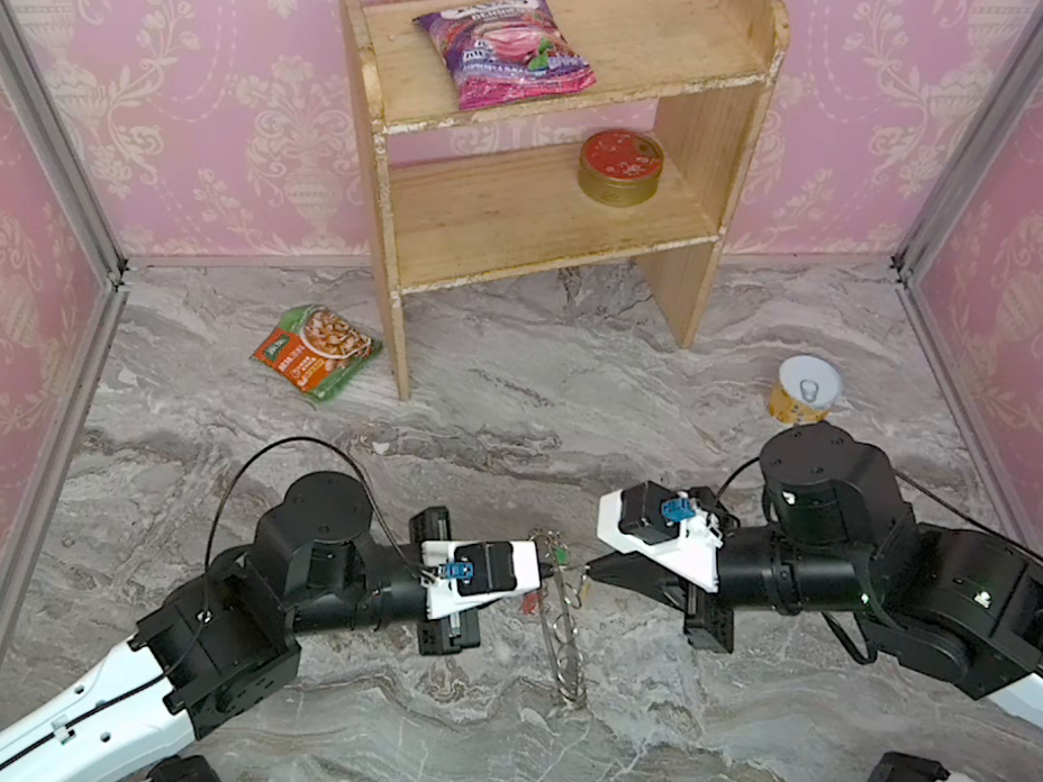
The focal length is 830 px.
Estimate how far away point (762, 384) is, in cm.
109.1
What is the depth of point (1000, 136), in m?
1.066
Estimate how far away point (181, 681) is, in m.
0.494
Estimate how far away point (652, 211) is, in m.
0.997
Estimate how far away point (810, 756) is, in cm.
80.0
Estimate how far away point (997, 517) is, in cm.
97.4
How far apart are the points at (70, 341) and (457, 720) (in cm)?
75.4
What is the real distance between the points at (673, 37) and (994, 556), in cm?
57.0
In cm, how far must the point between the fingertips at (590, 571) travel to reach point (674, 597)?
7.3
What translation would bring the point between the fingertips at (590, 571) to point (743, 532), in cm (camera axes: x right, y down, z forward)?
9.4, -4.6, -7.1
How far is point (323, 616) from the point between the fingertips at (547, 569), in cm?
17.9
